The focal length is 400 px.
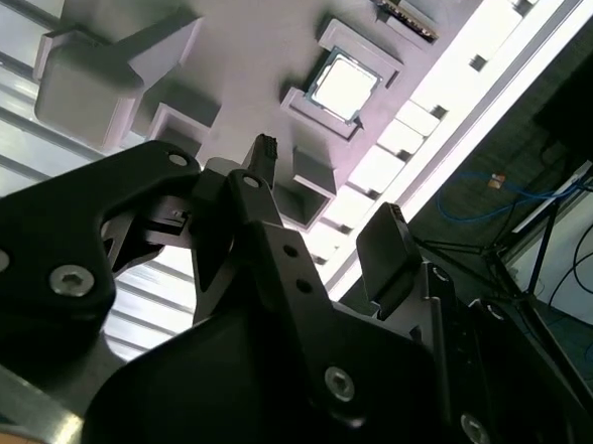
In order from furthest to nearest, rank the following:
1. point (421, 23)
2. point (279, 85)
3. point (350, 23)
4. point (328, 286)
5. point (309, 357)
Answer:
point (328, 286), point (279, 85), point (350, 23), point (421, 23), point (309, 357)

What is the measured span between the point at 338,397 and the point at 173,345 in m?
0.03

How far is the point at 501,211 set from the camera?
53.71 inches

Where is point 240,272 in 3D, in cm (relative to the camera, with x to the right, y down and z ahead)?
(-1.3, 1.1, 9.1)

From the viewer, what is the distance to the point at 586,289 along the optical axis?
1.37 meters

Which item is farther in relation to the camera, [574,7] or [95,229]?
[574,7]

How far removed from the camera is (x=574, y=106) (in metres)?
1.14

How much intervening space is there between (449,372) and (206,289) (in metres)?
0.06

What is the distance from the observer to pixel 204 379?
0.06 m

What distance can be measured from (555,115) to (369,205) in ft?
3.68

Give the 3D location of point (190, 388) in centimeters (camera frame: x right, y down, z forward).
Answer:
(-1.6, 2.5, 6.0)

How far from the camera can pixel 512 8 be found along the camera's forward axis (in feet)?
0.81

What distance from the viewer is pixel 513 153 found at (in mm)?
1242

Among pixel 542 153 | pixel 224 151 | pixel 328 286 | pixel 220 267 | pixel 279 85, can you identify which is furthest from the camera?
pixel 542 153

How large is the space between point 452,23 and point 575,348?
2.02m

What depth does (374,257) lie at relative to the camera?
0.15 m

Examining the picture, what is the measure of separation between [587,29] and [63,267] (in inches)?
53.57

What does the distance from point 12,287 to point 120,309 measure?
14.63 inches

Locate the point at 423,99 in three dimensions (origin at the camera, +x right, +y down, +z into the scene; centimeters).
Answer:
(8.9, -8.7, 28.0)

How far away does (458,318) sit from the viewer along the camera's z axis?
10.0cm

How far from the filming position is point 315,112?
0.27 m

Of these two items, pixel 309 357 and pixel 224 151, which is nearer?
pixel 309 357

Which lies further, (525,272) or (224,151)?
(525,272)
